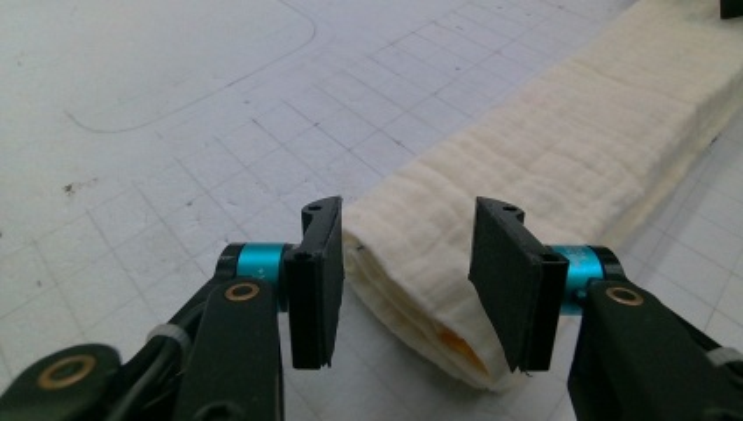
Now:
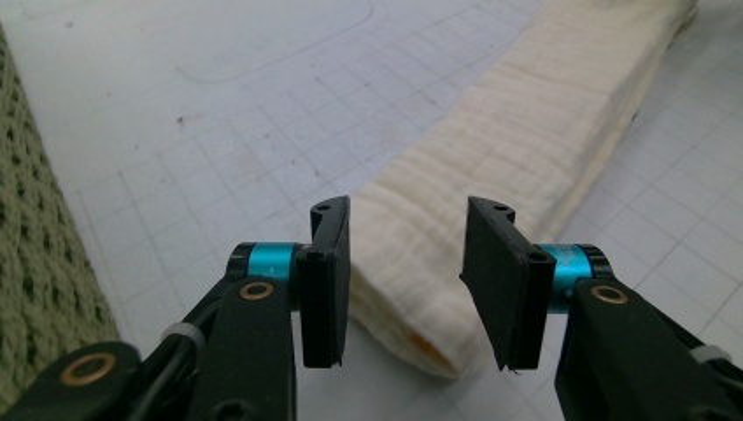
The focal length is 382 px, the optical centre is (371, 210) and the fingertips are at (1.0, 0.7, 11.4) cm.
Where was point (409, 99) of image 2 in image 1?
[369, 141]
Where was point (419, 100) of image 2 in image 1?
[382, 142]
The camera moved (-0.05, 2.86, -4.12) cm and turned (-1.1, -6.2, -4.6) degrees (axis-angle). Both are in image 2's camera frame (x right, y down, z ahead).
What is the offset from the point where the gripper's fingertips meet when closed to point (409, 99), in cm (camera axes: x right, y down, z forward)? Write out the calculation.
Same point in image 1: (369, 141)
Lens distortion: small
With the camera's turn undone = (369, 141) rotated by (1.1, 6.2, 4.6) degrees = (416, 135)
Disparity in y = 135 - 99 = 36 px
Pixels from centre = 135 - 210 = -75 px
Depth = (focal length * move down - pixels from centre * move ahead) / disparity = (382 * 2.86 - (-75) * (-4.12)) / 36 = (1092.52 - 309) / 36 = 783.52 / 36 = 21.8 cm
Right of the camera = (x - centre x) * depth / focal length = (409 - 371) * 21.8 / 382 = 2.2 cm
Down from the camera = (y - centre y) * depth / focal length = (99 - 210) * 21.8 / 382 = -6.3 cm
From the fingertips = (right, down, depth) - fingertips = (2.2, -6.3, 21.8) - (1.0, 0.7, 11.4) = (1.2, -7.0, 10.4) cm
Between the fingers? no
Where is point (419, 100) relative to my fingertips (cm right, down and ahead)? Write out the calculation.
Same point in image 1: (382, 142)
Lens distortion: small
With the camera's turn undone = (382, 142) rotated by (1.1, 6.2, 4.6) degrees = (430, 136)
Disparity in y = 136 - 100 = 36 px
Pixels from centre = 136 - 210 = -74 px
Depth = (focal length * move down - pixels from centre * move ahead) / disparity = (382 * 2.86 - (-74) * (-4.12)) / 36 = (1092.52 - 304.88) / 36 = 787.64 / 36 = 21.9 cm
Right of the camera = (x - centre x) * depth / focal length = (419 - 371) * 21.9 / 382 = 2.8 cm
Down from the camera = (y - centre y) * depth / focal length = (100 - 210) * 21.9 / 382 = -6.3 cm
From the fingertips = (right, down, depth) - fingertips = (2.8, -6.3, 21.9) - (1.0, 0.7, 11.4) = (1.8, -7.0, 10.5) cm
Between the fingers? no
